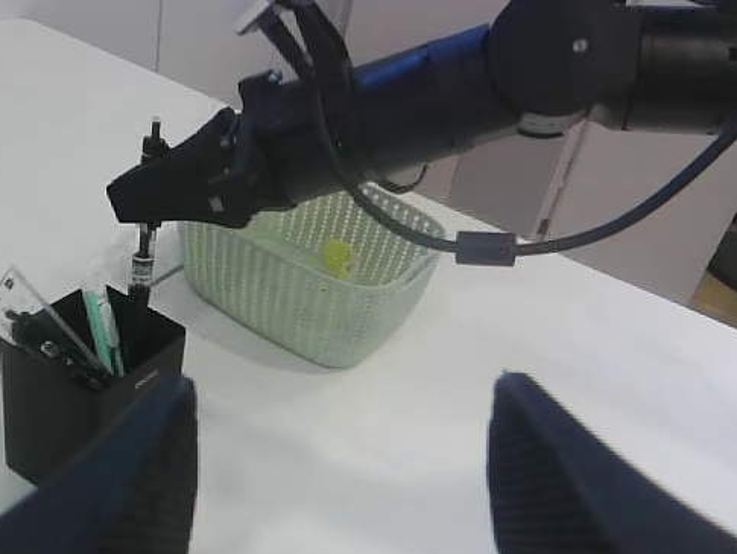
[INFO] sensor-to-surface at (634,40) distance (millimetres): 341
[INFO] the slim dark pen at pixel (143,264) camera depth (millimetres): 449
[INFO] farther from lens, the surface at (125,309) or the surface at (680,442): surface at (680,442)
